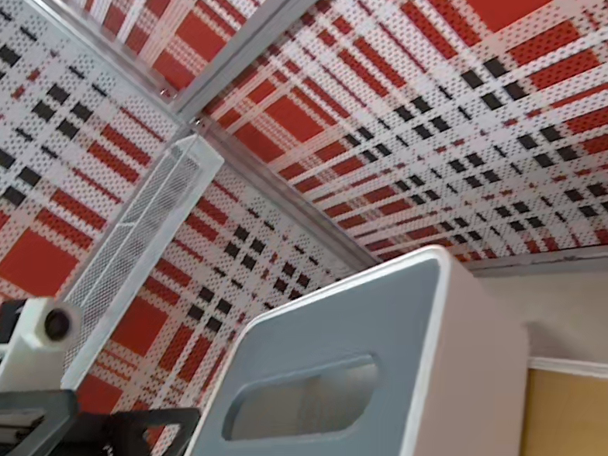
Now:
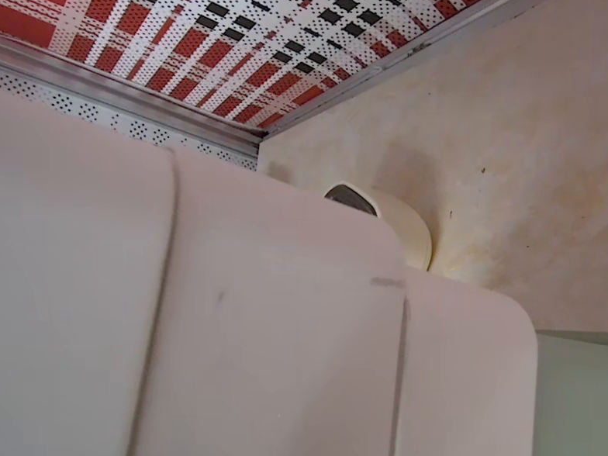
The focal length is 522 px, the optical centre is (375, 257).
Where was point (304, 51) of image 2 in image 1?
[467, 228]
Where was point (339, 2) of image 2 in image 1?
[516, 205]
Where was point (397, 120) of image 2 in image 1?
[542, 311]
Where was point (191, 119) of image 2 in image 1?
[345, 245]
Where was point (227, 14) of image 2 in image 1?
[422, 185]
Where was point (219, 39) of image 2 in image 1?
[403, 199]
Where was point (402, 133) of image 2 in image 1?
[546, 324]
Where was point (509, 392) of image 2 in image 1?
out of view
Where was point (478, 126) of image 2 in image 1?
out of view
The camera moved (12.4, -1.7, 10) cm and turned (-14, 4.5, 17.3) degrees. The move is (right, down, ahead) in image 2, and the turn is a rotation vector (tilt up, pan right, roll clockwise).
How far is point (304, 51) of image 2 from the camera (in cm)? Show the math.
In image 1: (467, 228)
Lens distortion: small, but non-square pixels can throw off triangulation
Depth ≈ 66.2 cm
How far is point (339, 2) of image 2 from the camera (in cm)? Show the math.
In image 1: (516, 205)
Lens distortion: small, but non-square pixels can throw off triangulation
Depth ≈ 57.4 cm
